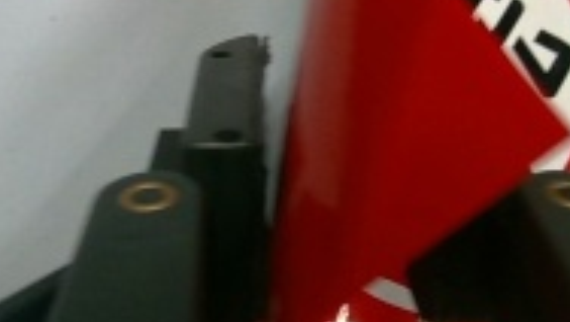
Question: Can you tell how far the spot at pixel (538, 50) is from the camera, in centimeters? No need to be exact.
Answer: Depth: 13 cm.

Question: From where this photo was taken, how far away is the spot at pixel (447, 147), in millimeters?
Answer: About 79 mm.

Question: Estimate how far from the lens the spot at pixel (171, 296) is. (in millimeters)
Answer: Roughly 62 mm from the viewpoint.

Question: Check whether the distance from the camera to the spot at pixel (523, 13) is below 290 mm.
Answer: yes

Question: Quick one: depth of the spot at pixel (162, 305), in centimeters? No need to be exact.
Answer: 6 cm, roughly.

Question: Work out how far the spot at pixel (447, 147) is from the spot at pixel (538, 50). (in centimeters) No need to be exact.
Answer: That's roughly 6 cm.

